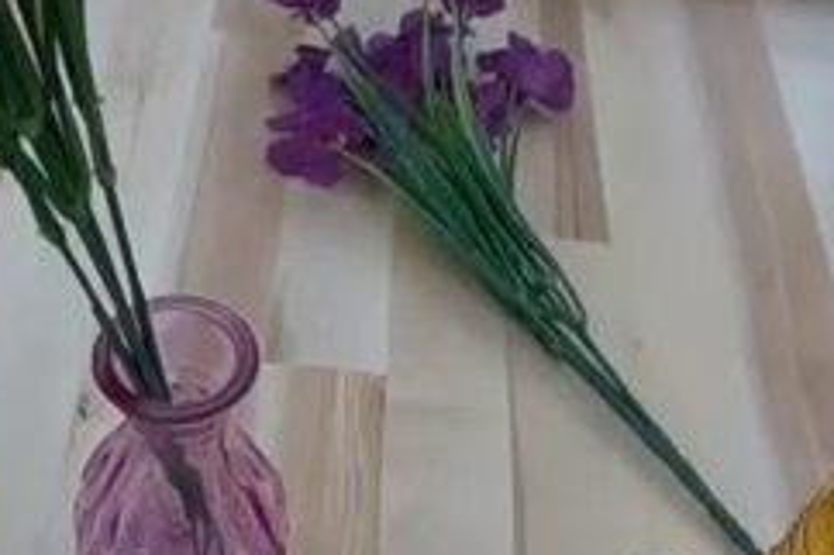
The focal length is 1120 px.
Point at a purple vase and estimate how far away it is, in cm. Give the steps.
Pixel: (180, 501)
Opposite edges: (87, 465), (273, 465)
Size in the image = 273 - 87 = 186 px
Real size: about 5.0 cm
Distance from the camera = focal length * real size / size in the image = 1120 * 5.0 / 186 = 30.1 cm
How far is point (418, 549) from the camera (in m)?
0.359
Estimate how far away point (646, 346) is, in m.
0.419
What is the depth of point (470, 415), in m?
0.394
